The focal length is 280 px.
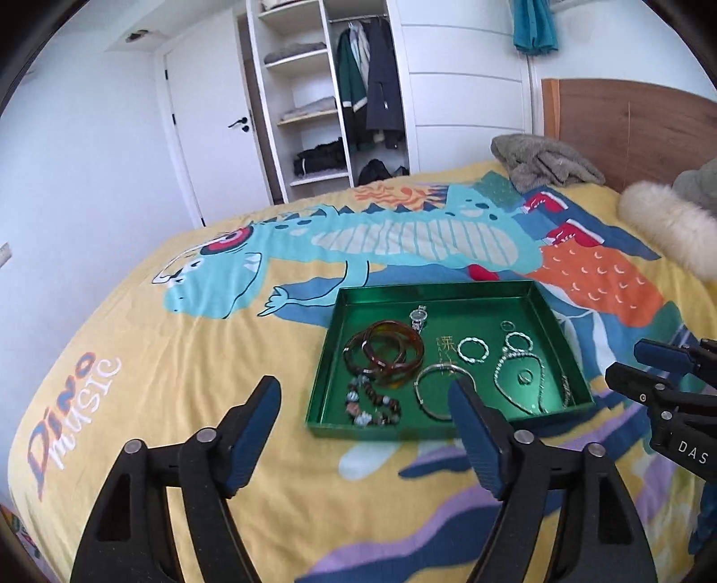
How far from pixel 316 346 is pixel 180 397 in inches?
8.52

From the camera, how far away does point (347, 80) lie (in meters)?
1.093

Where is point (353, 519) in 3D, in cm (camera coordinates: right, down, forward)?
(-1.0, 18.8, 19.0)

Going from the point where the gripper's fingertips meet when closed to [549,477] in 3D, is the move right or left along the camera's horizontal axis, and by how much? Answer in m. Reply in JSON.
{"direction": "right", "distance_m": 0.049}

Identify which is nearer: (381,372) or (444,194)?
(381,372)

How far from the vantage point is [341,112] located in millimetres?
1185

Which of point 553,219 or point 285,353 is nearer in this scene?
point 285,353

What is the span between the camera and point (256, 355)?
0.362 metres

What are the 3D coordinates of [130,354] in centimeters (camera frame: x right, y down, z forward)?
(-46.6, 9.8, 39.6)

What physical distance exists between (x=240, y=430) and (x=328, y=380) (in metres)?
0.244

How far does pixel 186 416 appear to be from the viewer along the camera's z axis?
28.7 centimetres

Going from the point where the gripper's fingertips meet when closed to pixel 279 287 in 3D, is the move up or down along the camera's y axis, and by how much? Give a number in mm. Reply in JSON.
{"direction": "up", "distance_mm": 67}

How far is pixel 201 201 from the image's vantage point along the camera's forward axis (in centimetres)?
194.8

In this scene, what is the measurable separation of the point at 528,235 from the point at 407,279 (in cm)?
31.6

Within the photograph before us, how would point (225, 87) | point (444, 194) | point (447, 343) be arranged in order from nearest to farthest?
point (447, 343), point (444, 194), point (225, 87)

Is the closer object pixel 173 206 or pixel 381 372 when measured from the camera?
pixel 381 372

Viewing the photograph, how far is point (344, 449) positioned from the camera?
0.805 ft

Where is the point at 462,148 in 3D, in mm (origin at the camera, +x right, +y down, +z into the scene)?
(510, -821, 1216)

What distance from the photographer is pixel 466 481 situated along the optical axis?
0.656 feet

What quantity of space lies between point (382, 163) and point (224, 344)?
1.482 m

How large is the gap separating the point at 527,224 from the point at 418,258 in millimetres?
310

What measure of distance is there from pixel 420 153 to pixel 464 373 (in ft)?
4.272

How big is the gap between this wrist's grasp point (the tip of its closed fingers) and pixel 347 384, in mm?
185

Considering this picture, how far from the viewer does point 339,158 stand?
4.623ft

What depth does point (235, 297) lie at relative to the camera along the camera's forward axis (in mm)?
488

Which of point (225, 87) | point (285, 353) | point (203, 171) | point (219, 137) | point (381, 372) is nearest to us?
point (381, 372)

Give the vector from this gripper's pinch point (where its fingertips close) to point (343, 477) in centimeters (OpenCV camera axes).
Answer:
(-1.9, 12.6, 9.2)
